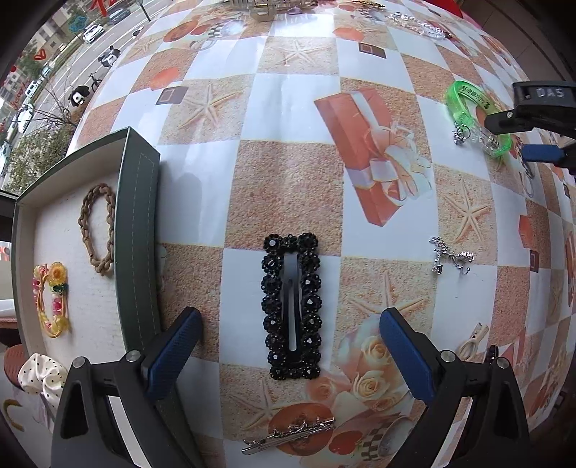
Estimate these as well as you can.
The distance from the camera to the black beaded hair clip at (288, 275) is 11.1 cm.
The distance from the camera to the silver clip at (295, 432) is 10.1 cm.
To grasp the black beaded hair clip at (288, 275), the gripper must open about 3.0 cm.
